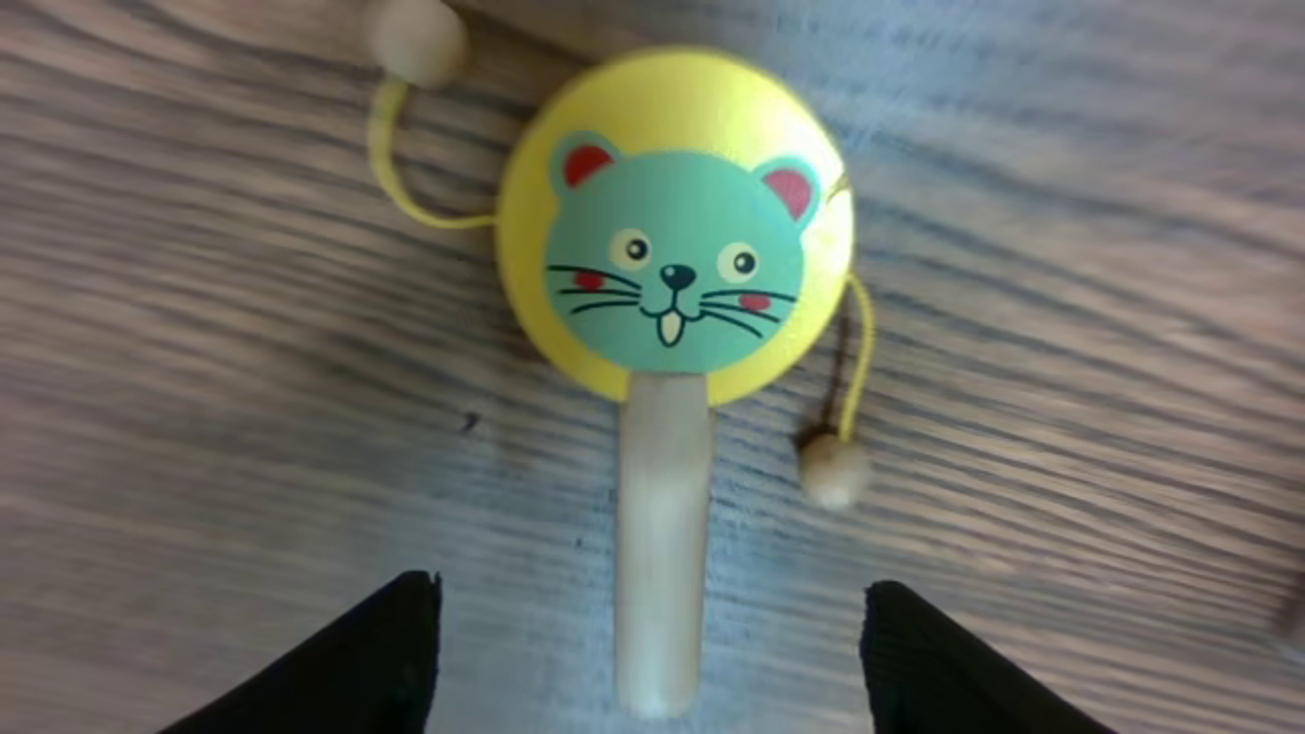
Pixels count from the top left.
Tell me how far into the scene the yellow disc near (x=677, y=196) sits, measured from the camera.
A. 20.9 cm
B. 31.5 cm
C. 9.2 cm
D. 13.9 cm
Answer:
C.
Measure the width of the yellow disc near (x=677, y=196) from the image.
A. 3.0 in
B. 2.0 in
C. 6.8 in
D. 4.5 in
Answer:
B.
